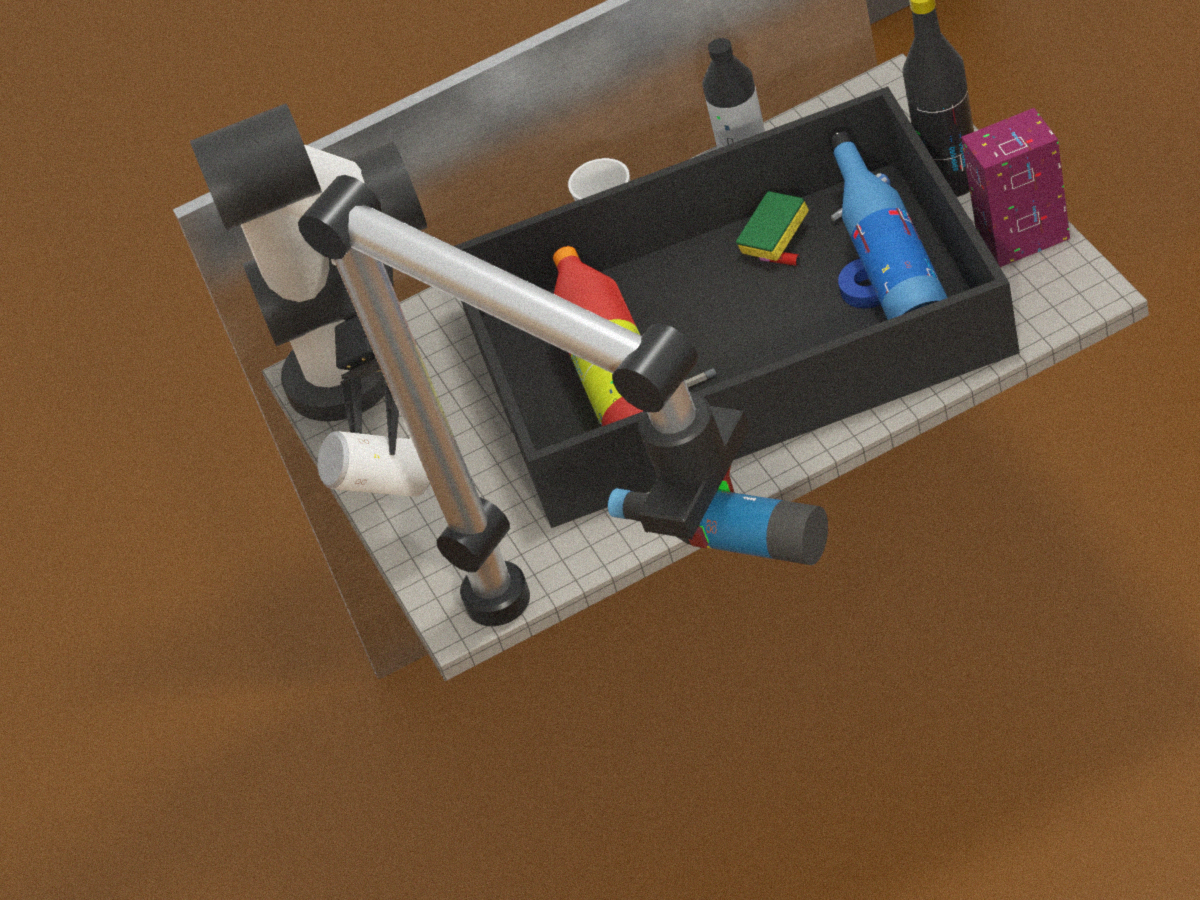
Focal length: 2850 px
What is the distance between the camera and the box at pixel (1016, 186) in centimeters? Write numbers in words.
three hundred forty-four centimetres
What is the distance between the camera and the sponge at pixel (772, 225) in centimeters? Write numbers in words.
three hundred fifty-nine centimetres
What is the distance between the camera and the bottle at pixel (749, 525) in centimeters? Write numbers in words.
two hundred eighty-six centimetres
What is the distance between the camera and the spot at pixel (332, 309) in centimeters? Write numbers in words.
three hundred forty-seven centimetres
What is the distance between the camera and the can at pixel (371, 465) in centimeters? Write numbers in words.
three hundred twenty-five centimetres
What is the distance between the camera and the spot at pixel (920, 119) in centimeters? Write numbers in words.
three hundred fifty-four centimetres
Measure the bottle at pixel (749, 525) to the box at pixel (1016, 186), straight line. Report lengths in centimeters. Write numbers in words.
seventy-eight centimetres
